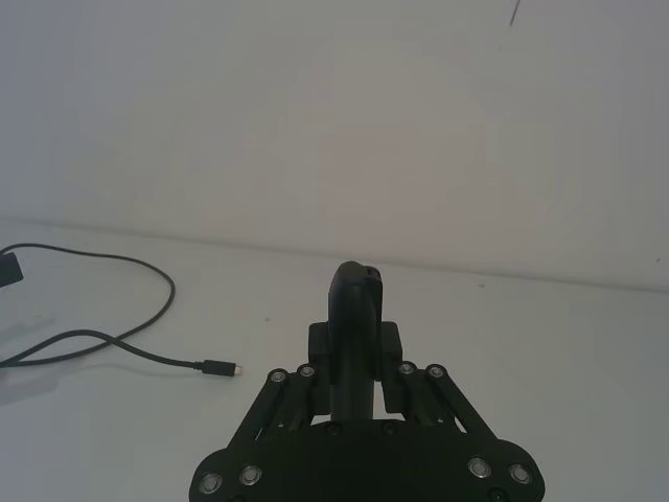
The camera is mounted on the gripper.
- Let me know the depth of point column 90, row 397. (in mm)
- Approximately 318mm.
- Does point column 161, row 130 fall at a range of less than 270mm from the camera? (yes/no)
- no
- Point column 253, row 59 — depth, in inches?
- Point column 253, row 59 sits about 17.3in away.
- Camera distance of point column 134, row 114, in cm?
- The camera is 49.3cm from point column 134, row 114.
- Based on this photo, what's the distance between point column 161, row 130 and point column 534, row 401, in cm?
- The distance is about 48.9cm.
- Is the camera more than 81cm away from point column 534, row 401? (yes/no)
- no
